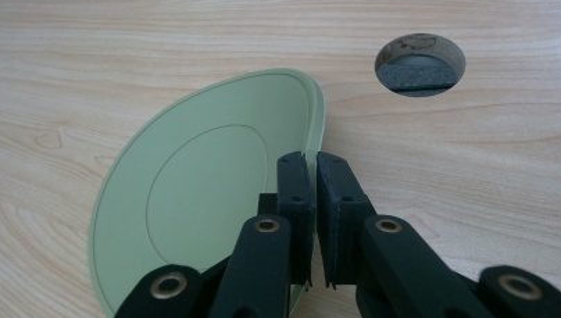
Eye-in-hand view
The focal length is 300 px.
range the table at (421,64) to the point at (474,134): 0.067 meters
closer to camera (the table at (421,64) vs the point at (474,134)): The point at (474,134)
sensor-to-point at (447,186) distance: 0.143 meters
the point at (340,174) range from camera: 0.090 meters
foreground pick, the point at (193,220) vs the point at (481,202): The point at (481,202)
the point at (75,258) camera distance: 0.178 meters
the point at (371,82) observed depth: 0.180 meters
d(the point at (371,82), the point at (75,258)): 0.204 meters
